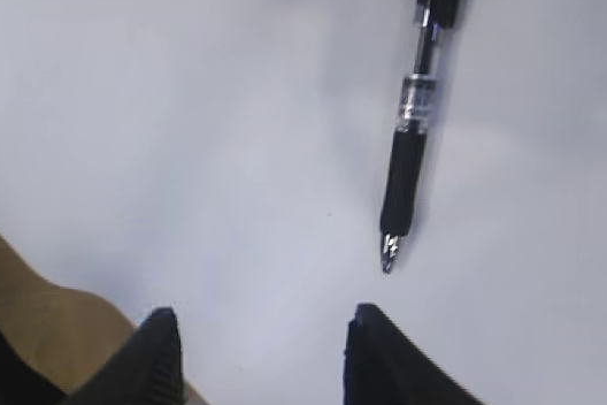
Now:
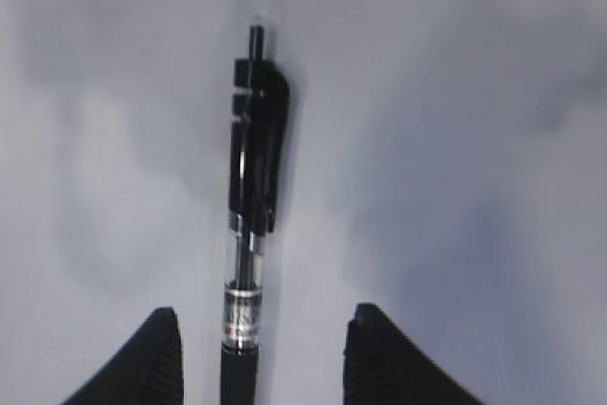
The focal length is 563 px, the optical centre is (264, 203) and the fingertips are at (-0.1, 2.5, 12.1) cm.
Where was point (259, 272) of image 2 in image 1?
[436, 61]
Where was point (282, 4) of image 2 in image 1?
out of view
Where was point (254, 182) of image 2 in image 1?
out of view
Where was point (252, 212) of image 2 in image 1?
[438, 5]
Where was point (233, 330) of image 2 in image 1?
[406, 110]
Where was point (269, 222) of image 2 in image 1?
[450, 19]
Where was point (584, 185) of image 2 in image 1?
out of view
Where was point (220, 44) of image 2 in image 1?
out of view
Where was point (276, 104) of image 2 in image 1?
out of view
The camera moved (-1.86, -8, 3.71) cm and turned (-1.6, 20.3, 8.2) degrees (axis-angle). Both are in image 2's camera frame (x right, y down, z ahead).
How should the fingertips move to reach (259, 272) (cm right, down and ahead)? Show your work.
Match in image 1: (436, 61)
Lens distortion: small
Corrected for the turn = (436, 61) rotated by (1.6, -20.3, -8.2) degrees = (210, 41)
Parallax in y = 41 - 272 = -231 px
Pixels from centre = 41 - 203 = -162 px
Depth = (focal length * move down - pixels from centre * move ahead) / parallax = (563 * (-8) - (-162) * 3.71) / (-231) = (-4504 - (-601.02)) / (-231) = -3902.98 / (-231) = 16.9 cm
Right of the camera = (x - centre x) * depth / focal length = (259 - 264) * 16.9 / 563 = -0.2 cm
Down from the camera = (y - centre y) * depth / focal length = (272 - 203) * 16.9 / 563 = 2.1 cm
Offset = (right, down, depth) - fingertips = (-0.2, 2.1, 16.9) - (-0.1, 2.5, 12.1) = (-0.1, -0.4, 4.8) cm
Would closing now pinch that exact spot? no
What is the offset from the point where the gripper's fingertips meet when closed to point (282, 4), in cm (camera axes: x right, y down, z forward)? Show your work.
Match in image 1: out of view, so can't triangulate
Depth ≈ 16.2 cm
Right of the camera = (x - centre x) * depth / focal length = (282 - 264) * 16.2 / 563 = 0.5 cm
Down from the camera = (y - centre y) * depth / focal length = (4 - 203) * 16.2 / 563 = -5.7 cm
Offset = (right, down, depth) - fingertips = (0.5, -5.7, 16.2) - (-0.1, 2.5, 12.1) = (0.6, -8.2, 4.1) cm
Would closing now pinch that exact spot? no
